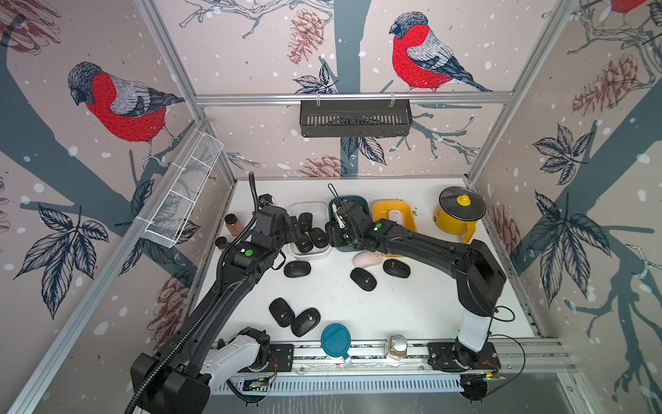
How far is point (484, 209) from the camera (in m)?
0.955
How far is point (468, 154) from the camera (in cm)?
118.5
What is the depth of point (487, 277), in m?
0.507
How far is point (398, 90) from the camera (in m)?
0.956
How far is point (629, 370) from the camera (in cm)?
58.4
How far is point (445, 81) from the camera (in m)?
0.927
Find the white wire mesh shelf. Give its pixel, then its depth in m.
(169, 220), 0.812 m
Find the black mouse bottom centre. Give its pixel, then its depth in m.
(307, 320), 0.792 m
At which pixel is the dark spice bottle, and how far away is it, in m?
(220, 242), 0.892 m
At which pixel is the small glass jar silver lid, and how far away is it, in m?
(398, 344), 0.673 m
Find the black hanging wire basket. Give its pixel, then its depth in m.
(318, 118), 0.957 m
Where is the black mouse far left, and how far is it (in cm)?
(292, 268), 90.8 cm
